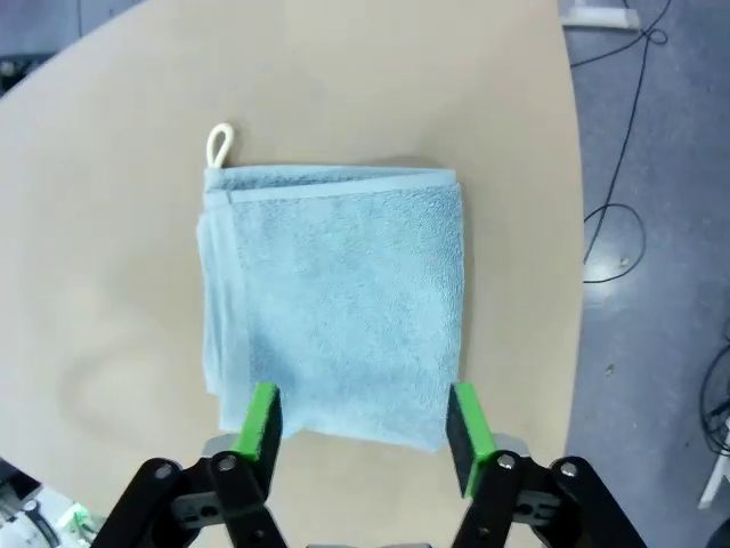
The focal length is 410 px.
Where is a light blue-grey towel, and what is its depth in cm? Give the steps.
Pixel: (333, 263)
Edge pixels: (325, 432), (332, 166)
Apparent span = √((332 - 325)² + (432 - 166)²) = 266 px
Actual span ≈ 17.4 cm
Distance from the camera = focal length · actual span / apparent span = 410 · 17.4 / 266 = 26.8 cm
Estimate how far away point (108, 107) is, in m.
0.28
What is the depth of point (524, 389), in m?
0.26
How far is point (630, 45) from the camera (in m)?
0.88
